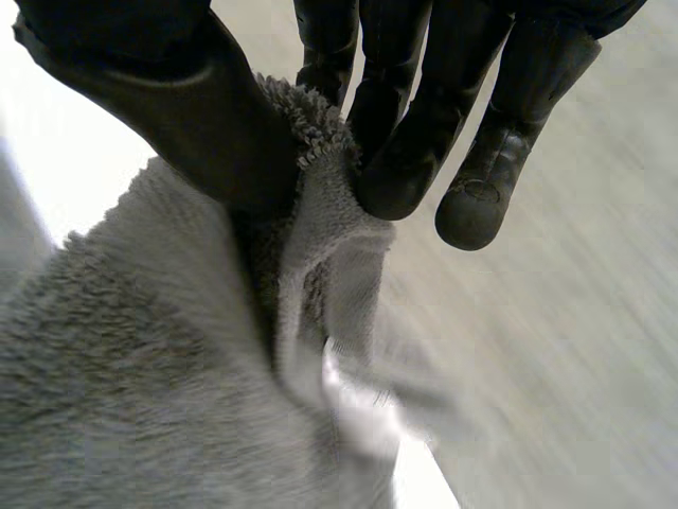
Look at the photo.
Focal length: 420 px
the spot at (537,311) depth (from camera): 0.513 m
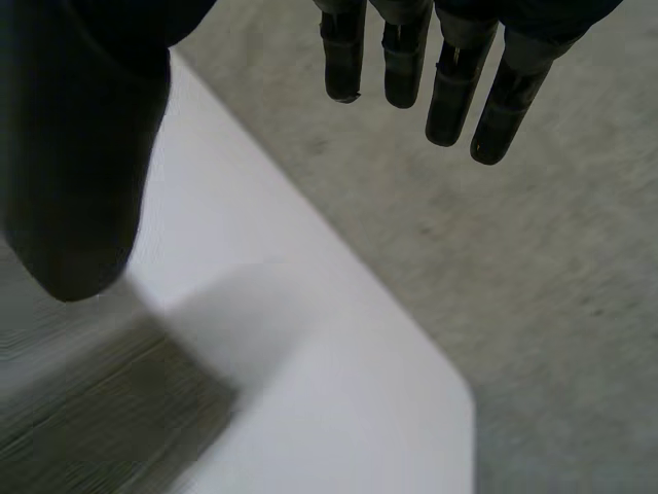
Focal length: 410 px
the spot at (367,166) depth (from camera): 0.596 m
